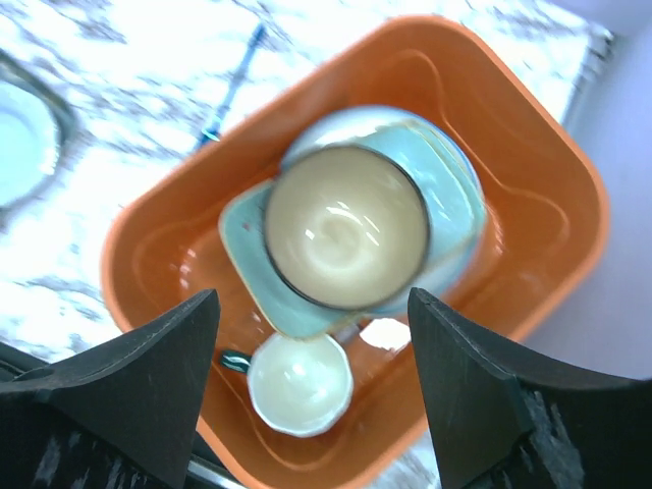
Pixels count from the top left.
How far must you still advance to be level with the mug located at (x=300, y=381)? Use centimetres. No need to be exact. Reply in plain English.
The approach depth from the fingertips to the mug located at (x=300, y=381) is about 4 cm.
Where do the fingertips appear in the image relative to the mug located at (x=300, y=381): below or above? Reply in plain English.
The fingertips appear above the mug located at (x=300, y=381) in the image.
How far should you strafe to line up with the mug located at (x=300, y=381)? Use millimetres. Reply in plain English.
The lateral shift required before the jaws line up with the mug located at (x=300, y=381) is 17 mm to the left.
